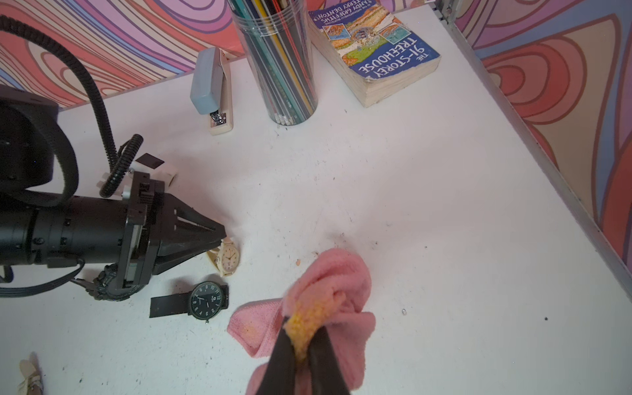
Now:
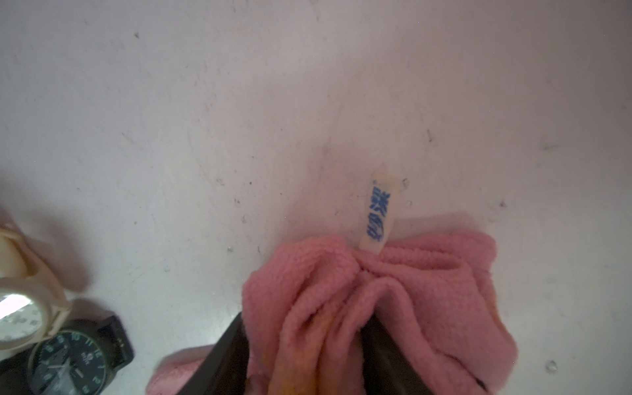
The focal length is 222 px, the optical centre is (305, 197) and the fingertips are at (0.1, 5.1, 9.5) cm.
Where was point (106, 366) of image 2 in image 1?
[219, 305]
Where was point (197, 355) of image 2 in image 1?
[255, 304]
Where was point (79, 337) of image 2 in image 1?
[214, 288]
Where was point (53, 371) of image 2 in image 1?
[198, 300]
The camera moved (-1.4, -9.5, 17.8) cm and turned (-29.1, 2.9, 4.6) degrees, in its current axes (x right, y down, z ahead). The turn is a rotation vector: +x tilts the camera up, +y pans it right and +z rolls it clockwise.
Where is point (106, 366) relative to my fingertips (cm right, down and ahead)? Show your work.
Match in image 1: (219, 305)
Lens distortion: small
With the camera's turn undone = (219, 305) rotated by (29.1, -2.9, -4.6) degrees = (220, 192)
Disparity in y = 192 - 366 = -174 px
Pixels from centre = 192 - 197 = -5 px
Depth = (focal length * move down - pixels from centre * move ahead) / disparity = (222 * (-9.5) - (-5) * 17.8) / (-174) = (-2109 - (-89)) / (-174) = -2020 / (-174) = 11.6 cm
Right of the camera ≈ -10.4 cm
Down from the camera ≈ 8.3 cm
From the fingertips = (right, down, depth) - fingertips = (-10.4, 8.3, 11.6) - (0.1, 5.1, 9.5) = (-10.5, 3.2, 2.1) cm
Between the fingers? no
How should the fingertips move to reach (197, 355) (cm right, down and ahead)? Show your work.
Match in image 1: (255, 304)
Lens distortion: small
With the camera's turn undone = (255, 304) rotated by (29.1, -2.9, -4.6) degrees = (252, 188)
Disparity in y = 188 - 355 = -167 px
Pixels from centre = 188 - 197 = -9 px
Depth = (focal length * move down - pixels from centre * move ahead) / disparity = (222 * (-9.5) - (-9) * 17.8) / (-167) = (-2109 - (-160.2)) / (-167) = -1948.8 / (-167) = 11.7 cm
Right of the camera ≈ -5.7 cm
Down from the camera ≈ 7.8 cm
From the fingertips = (right, down, depth) - fingertips = (-5.7, 7.8, 11.7) - (0.1, 5.1, 9.5) = (-5.8, 2.7, 2.2) cm
Between the fingers? no
